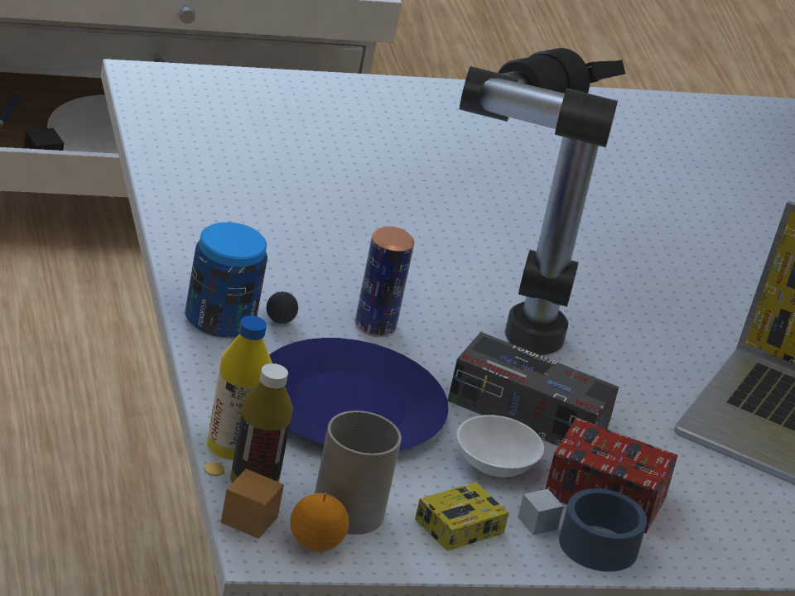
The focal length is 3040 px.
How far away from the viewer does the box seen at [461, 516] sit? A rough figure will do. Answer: 11 ft
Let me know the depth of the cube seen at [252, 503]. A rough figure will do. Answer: 11 ft
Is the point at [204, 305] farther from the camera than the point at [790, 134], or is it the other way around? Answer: the point at [790, 134]
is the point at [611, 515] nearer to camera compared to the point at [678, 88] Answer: yes
